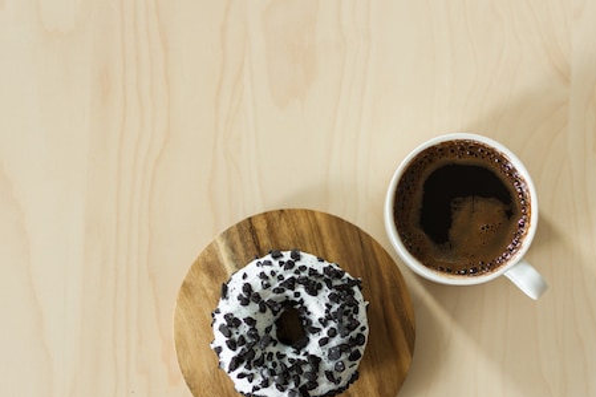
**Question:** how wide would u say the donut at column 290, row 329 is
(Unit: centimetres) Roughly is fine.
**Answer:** around 8 centimetres

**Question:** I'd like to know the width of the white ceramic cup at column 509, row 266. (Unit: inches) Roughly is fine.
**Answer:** around 3 inches

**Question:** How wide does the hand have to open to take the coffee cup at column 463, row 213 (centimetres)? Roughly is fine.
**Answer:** around 8 centimetres

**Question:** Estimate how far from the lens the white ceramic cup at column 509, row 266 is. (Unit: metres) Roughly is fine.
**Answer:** around 0.62 metres

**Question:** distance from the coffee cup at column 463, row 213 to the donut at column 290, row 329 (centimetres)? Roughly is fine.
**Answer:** around 11 centimetres

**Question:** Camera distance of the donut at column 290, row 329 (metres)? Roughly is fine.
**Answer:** around 0.63 metres

